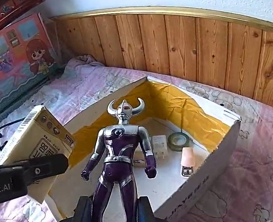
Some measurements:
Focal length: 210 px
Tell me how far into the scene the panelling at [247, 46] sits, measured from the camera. Estimated at 42.6 cm.
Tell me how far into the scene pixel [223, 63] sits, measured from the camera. Estimated at 48.7 cm.
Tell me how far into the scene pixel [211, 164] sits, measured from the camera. Estimated at 24.9 cm.
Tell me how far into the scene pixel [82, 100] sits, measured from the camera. Estimated at 59.9 cm.
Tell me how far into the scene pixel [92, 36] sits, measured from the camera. Estimated at 66.0 cm.
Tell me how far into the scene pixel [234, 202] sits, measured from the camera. Estimated at 29.5 cm.
